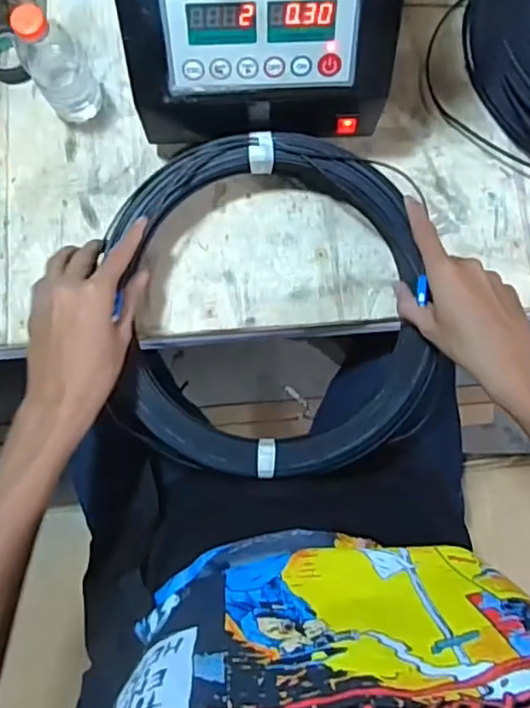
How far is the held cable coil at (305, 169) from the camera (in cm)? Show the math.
Edges: (269, 132), (269, 480)
Actual size ~ 31.5 cm
Apparent size = 480 - 132 = 348 px
Focal length ~ 610 px
Depth = focal length * actual size / apparent size = 610 * 31.5 / 348 = 55.2 cm
